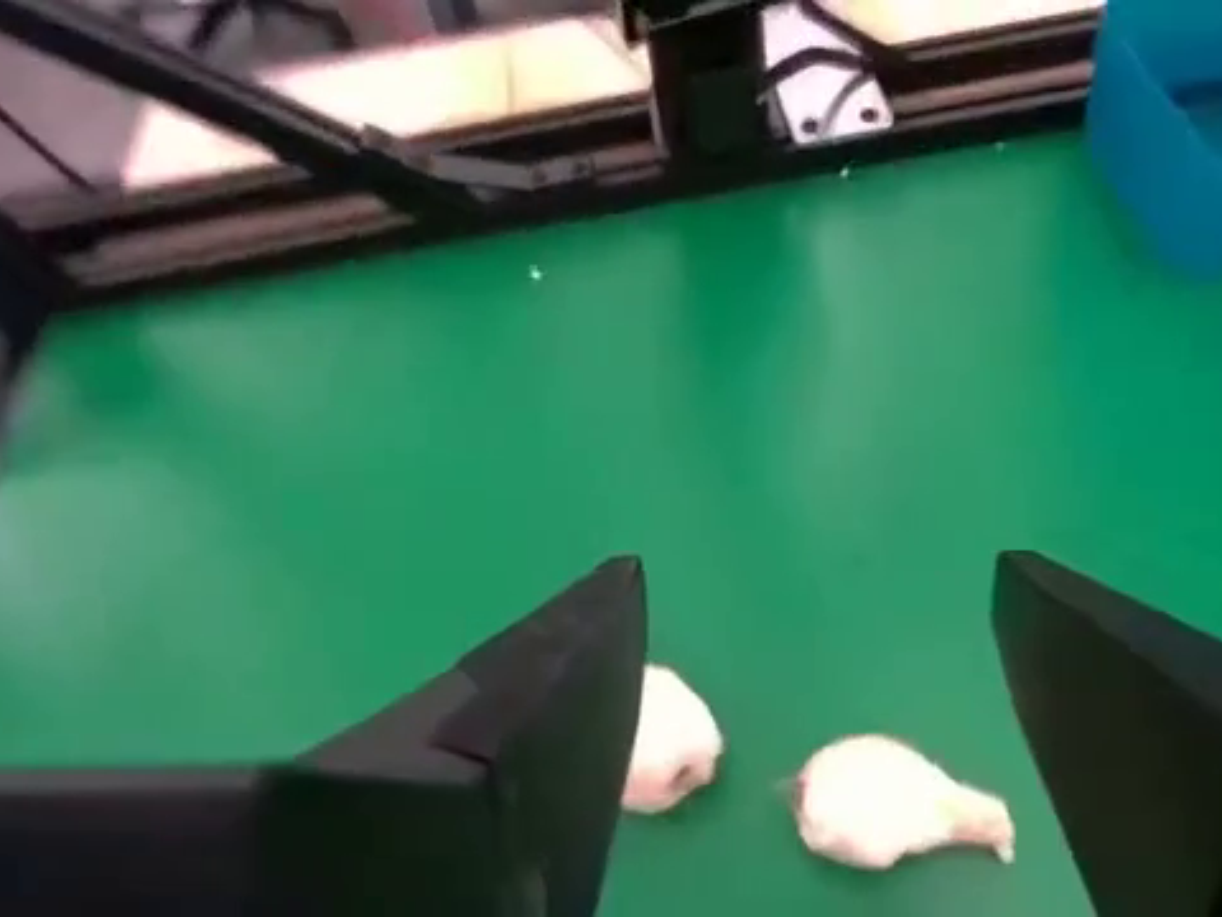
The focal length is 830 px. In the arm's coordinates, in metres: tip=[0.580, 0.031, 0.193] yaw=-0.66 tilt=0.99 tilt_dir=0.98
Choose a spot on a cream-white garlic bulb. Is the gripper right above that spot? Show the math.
Cream-white garlic bulb: at (879, 806)
Where the gripper would land: (825, 857)
Gap right in the image ≈ 0.017 m
Gap up in the image ≈ 0.012 m
Image right, in the arm's axes = (cos(yaw), sin(yaw)) = (cos(-0.66), sin(-0.66)) = (0.790, -0.613)
Image up, in the arm's axes = (-sin(yaw), cos(yaw)) = (0.613, 0.790)
Move = gap right * image right + gap up * image up = 0.017 * (0.790, -0.613) + 0.012 * (0.613, 0.790) = (0.021, -0.001) m
Target = tip + move = (0.580, 0.031) + (0.021, -0.001) = (0.601, 0.030) m
Length of the move = sqrt(0.021^2 + (-0.001)^2) = 0.021 m
Lined up (within 0.02 m)? 0.021 >= 0.02, so no
